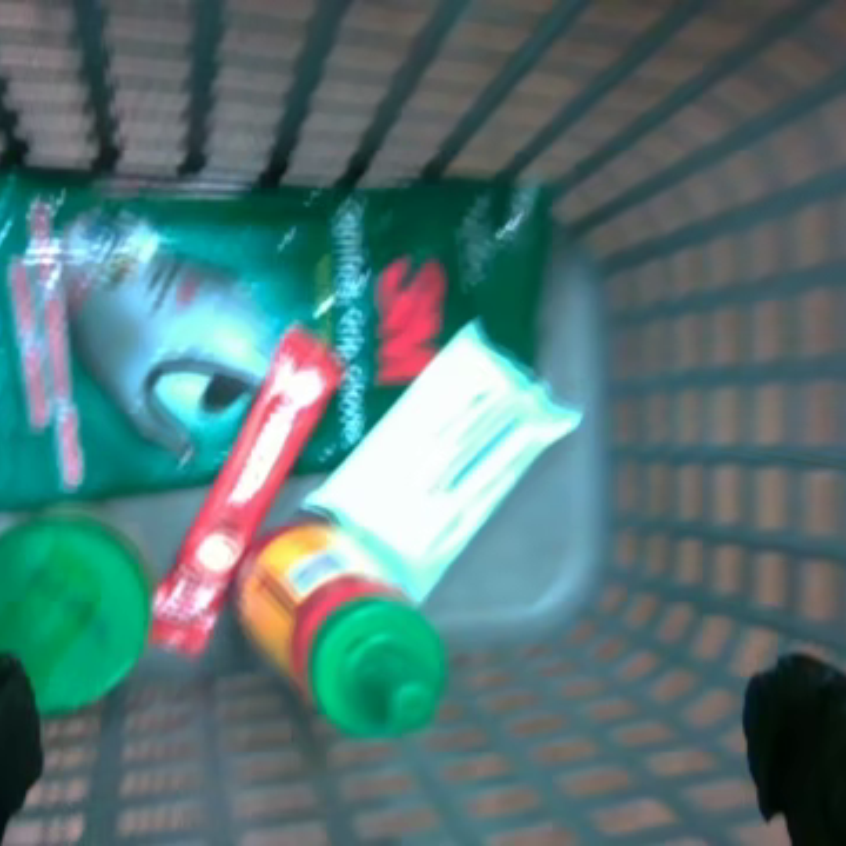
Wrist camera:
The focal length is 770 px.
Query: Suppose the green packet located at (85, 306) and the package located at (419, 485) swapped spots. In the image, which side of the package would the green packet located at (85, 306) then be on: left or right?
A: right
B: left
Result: A
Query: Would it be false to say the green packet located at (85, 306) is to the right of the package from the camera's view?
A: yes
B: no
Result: A
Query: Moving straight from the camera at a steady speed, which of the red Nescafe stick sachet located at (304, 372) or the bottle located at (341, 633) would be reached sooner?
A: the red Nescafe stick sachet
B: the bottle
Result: B
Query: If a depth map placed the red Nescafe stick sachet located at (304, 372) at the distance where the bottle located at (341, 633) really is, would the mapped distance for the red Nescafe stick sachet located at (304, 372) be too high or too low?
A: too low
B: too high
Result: A
